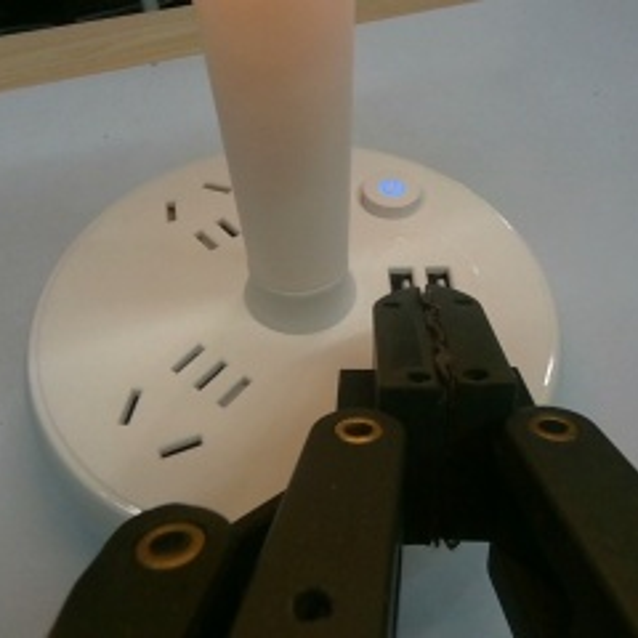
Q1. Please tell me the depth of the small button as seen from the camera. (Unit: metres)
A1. The camera is 0.15 metres from the small button.

